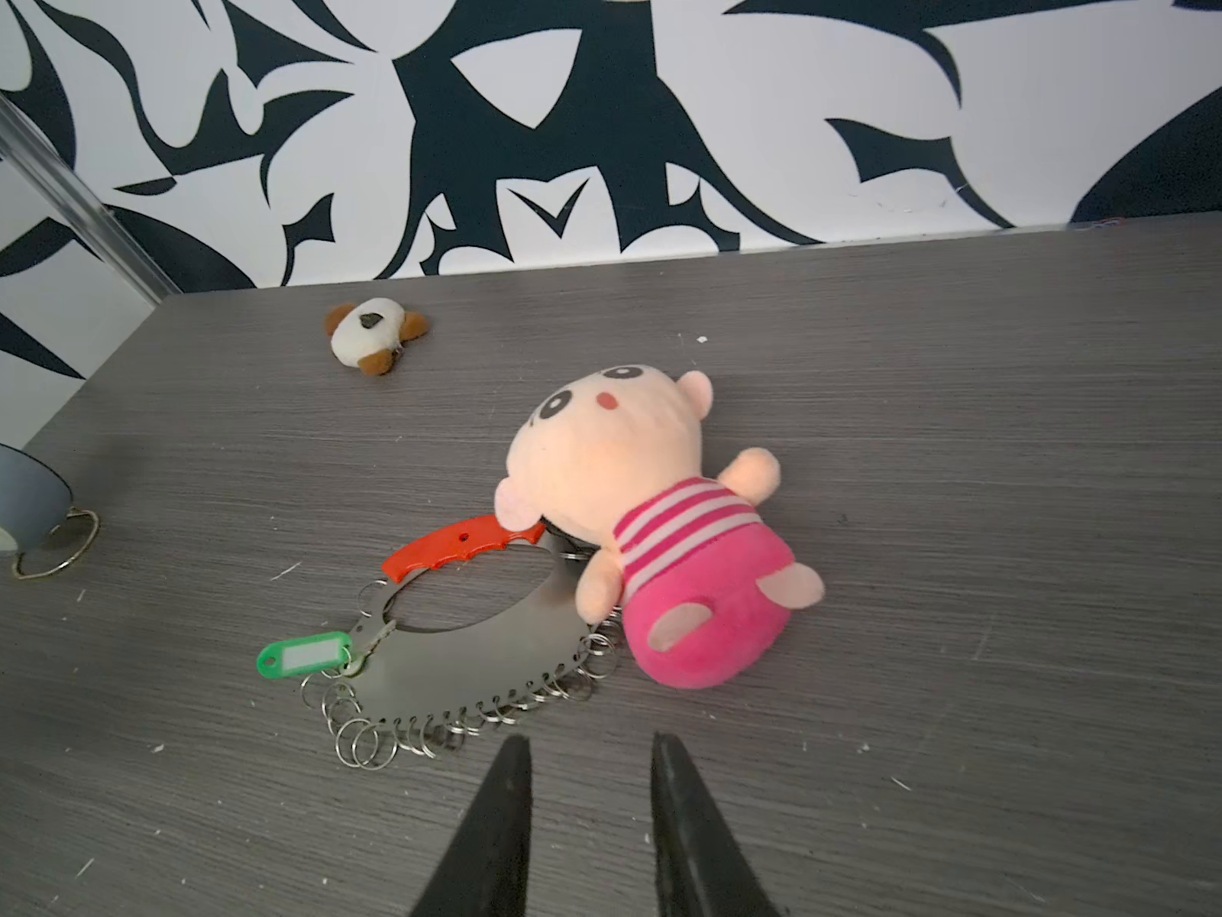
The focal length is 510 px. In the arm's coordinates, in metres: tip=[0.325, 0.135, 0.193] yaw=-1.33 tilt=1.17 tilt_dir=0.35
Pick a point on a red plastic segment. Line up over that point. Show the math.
Red plastic segment: pixel (475, 536)
Where the gripper would land: (690, 851)
Error right in the image ≈ -0.125 m
Error up in the image ≈ 0.169 m
Image right, in the arm's axes = (cos(yaw), sin(yaw)) = (cos(-1.33), sin(-1.33)) = (0.238, -0.971)
Image up, in the arm's axes = (-sin(yaw), cos(yaw)) = (0.971, 0.238)
Move = error right × image right + error up × image up = -0.125 × (0.238, -0.971) + 0.169 × (0.971, 0.238) = (0.134, 0.162) m
Target = tip + move = (0.325, 0.135) + (0.134, 0.162) = (0.459, 0.297) m
Distance to move = √(0.134² + 0.162²) = 0.210 m
Lined up before moving (within 0.02 m)? 0.210 ≥ 0.02, so no
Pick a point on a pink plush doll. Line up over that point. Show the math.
Pink plush doll: pixel (699, 571)
Where the gripper would land: (690, 851)
Error right in the image ≈ 0.022 m
Error up in the image ≈ 0.093 m
Image right, in the arm's axes = (cos(yaw), sin(yaw)) = (cos(-1.33), sin(-1.33)) = (0.238, -0.971)
Image up, in the arm's axes = (-sin(yaw), cos(yaw)) = (0.971, 0.238)
Move = error right × image right + error up × image up = 0.022 × (0.238, -0.971) + 0.093 × (0.971, 0.238) = (0.096, 0.001) m
Target = tip + move = (0.325, 0.135) + (0.096, 0.001) = (0.421, 0.136) m
Distance to move = √(0.096² + 0.001²) = 0.096 m
Lined up before moving (within 0.02 m)? 0.096 ≥ 0.02, so no
